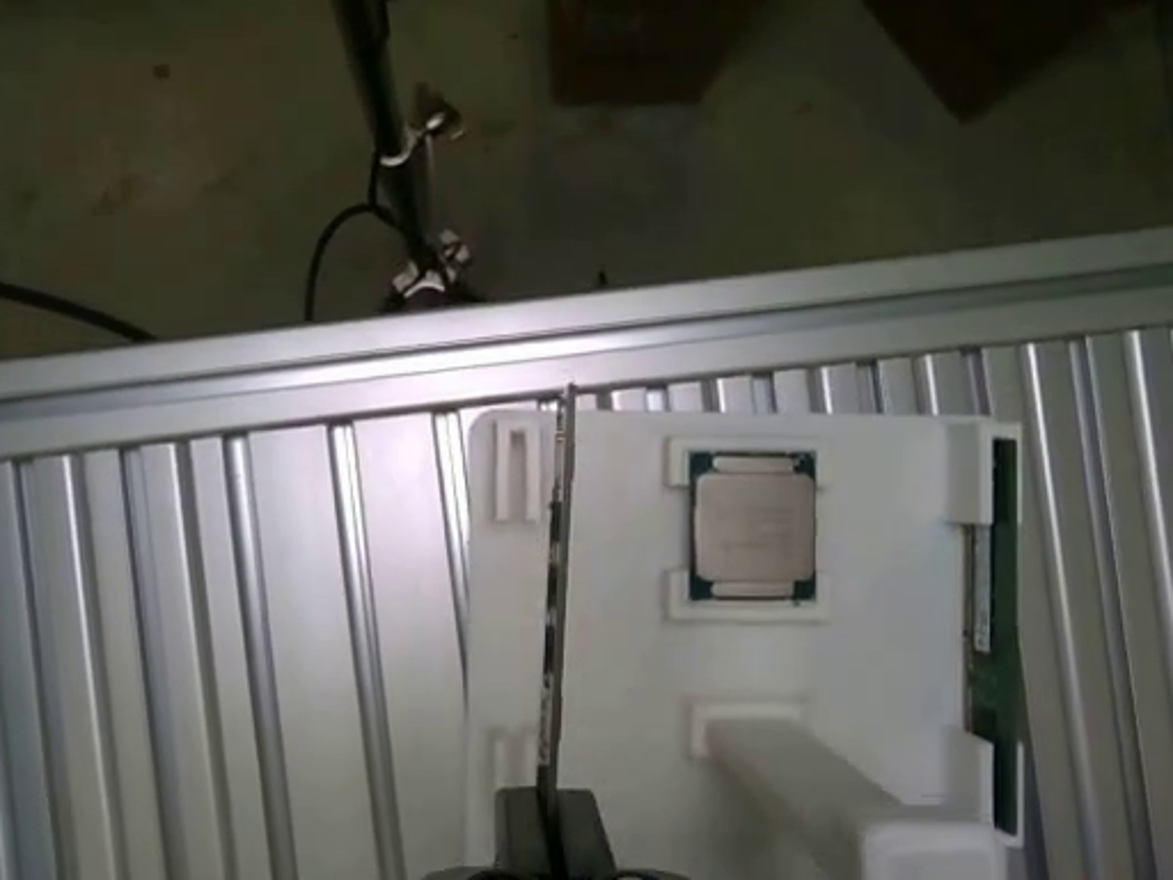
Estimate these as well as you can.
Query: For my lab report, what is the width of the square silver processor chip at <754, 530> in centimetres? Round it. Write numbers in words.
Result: four centimetres
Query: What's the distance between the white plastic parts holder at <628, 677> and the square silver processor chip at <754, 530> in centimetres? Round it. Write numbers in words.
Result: seven centimetres
